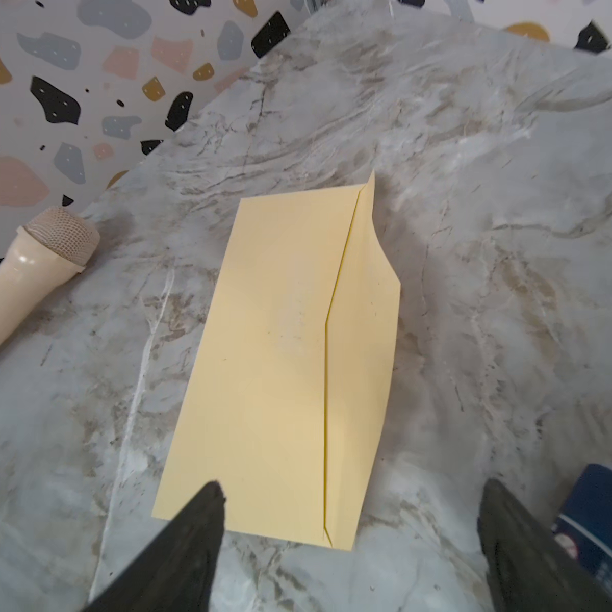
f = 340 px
From end to end, how long is the envelope? Use a full sentence. -> From one end to the other, the envelope is roughly 21.9 cm.
camera to the envelope distance pls
Use a full sentence. -> The estimated depth of the envelope from the camera is 22.4 cm.
Checking: how far is the table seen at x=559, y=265 from my camera right now? Use a full sentence. -> The table appears at a camera distance of 20.2 cm.
